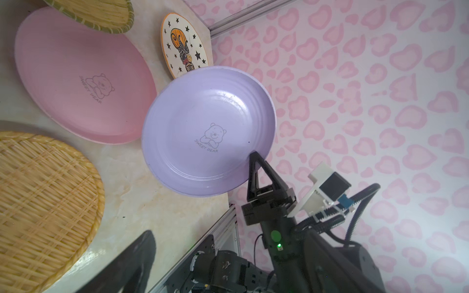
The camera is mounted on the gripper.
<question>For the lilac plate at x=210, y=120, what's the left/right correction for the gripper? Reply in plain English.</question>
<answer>About 1.1in left.</answer>
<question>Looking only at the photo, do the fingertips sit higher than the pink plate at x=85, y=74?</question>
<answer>No.</answer>
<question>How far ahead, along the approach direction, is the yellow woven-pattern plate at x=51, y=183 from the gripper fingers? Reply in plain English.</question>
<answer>4.3in more.</answer>
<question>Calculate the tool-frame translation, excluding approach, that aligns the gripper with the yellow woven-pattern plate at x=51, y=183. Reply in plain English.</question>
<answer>It's 9.2in left and 2.0in down.</answer>
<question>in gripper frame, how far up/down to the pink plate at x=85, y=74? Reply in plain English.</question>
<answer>Shift 2.6in up.</answer>
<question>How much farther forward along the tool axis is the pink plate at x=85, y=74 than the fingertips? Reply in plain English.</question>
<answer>It's 8.9in.</answer>
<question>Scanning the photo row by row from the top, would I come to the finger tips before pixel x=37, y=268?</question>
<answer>Yes.</answer>
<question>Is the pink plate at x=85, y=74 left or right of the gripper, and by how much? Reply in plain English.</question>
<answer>Estimate: 9.2in left.</answer>
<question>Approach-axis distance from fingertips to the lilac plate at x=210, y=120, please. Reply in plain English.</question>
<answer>Something like 6.8in.</answer>
